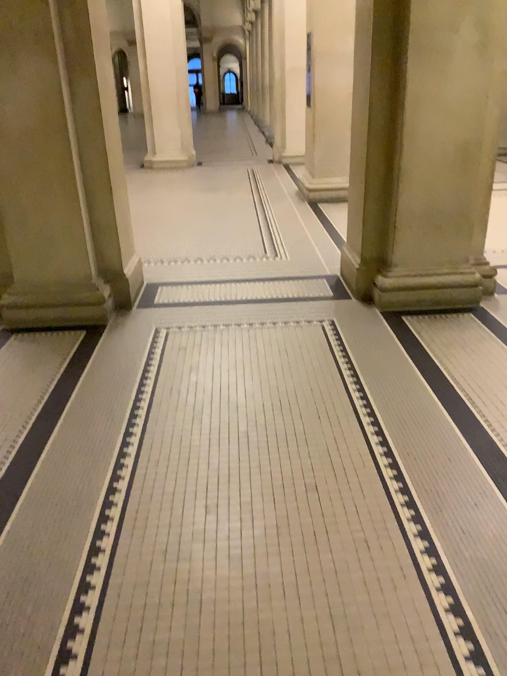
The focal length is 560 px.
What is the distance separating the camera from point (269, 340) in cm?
360

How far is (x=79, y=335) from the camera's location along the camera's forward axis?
3.77 metres

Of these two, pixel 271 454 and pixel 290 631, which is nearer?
pixel 290 631

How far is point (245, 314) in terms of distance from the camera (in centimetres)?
403

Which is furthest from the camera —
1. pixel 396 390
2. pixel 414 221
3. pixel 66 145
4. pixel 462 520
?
pixel 414 221

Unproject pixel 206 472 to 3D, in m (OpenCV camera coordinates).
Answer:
(-0.20, 0.60, 2.37)

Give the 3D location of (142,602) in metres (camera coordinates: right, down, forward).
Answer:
(-0.35, 0.86, 1.78)

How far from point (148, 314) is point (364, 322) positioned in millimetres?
1543

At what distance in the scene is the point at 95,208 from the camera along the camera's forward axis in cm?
382

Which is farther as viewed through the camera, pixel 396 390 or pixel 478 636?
pixel 396 390

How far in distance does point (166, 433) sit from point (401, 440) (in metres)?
1.09

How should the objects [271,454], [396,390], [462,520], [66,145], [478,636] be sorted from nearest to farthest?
[478,636], [462,520], [271,454], [396,390], [66,145]

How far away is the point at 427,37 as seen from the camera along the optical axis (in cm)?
339

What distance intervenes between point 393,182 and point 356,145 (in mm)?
500

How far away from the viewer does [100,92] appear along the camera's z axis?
3.59 m

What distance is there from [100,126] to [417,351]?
2488 mm

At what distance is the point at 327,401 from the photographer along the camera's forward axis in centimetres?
288

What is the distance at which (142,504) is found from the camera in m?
2.21

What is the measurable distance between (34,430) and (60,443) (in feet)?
0.68

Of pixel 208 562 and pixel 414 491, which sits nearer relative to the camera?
pixel 208 562

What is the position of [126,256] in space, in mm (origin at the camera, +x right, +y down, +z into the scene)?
(-956, -566, 4262)

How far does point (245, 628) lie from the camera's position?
1669 millimetres

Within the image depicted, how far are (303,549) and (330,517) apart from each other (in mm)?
193
